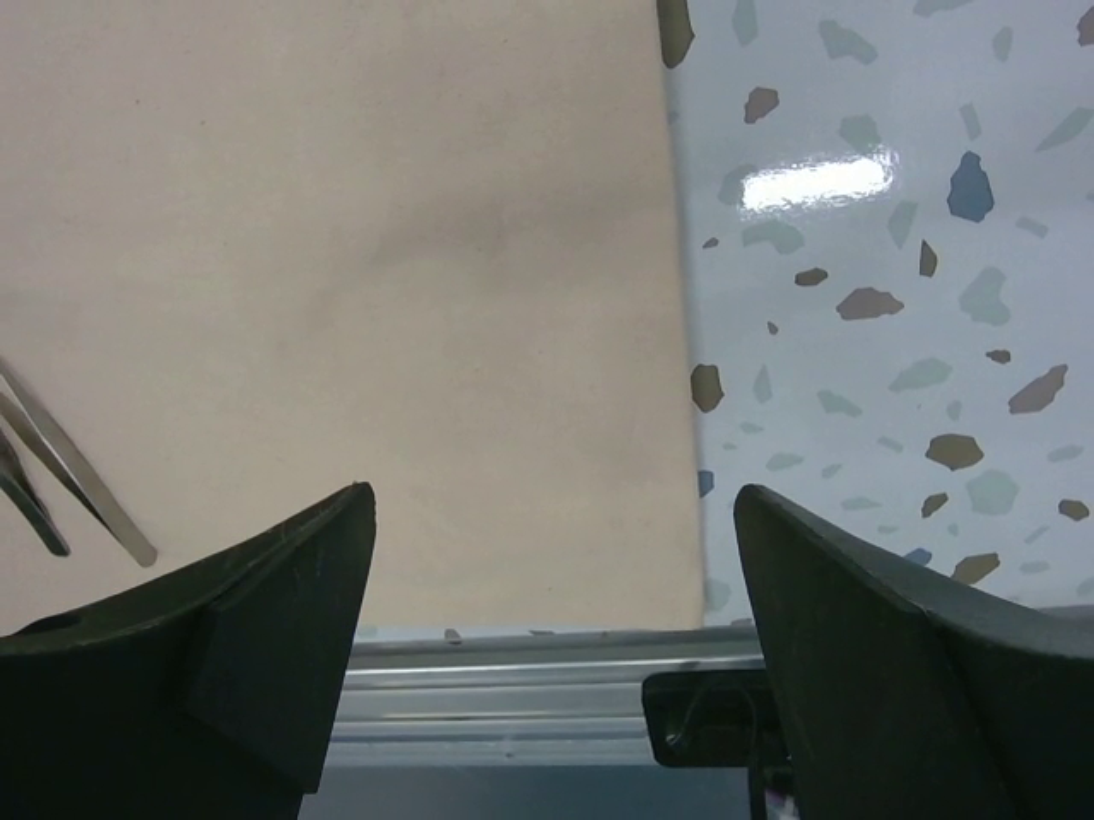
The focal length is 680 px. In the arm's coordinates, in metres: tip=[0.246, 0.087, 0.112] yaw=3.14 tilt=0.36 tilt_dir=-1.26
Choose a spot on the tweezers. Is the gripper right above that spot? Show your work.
Tweezers: at (28, 417)
Going straight down, the gripper lands at: (591, 325)
Error right in the picture ≈ -0.241 m
Error up in the picture ≈ -0.052 m
Picture right, in the arm's axes = (cos(yaw), sin(yaw)) = (cos(3.14), sin(3.14)) = (-1.000, 0.002)
Picture up, in the arm's axes = (-sin(yaw), cos(yaw)) = (-0.002, -1.000)
Move = error right * picture right + error up * picture up = -0.241 * (-1.000, 0.002) + (-0.052) * (-0.002, -1.000) = (0.241, 0.052) m
Target = tip + move = (0.246, 0.087) + (0.241, 0.052) = (0.487, 0.139) m
Length of the move = sqrt(0.241^2 + 0.052^2) = 0.247 m
Lined up (within 0.02 m)? 0.247 >= 0.02, so no
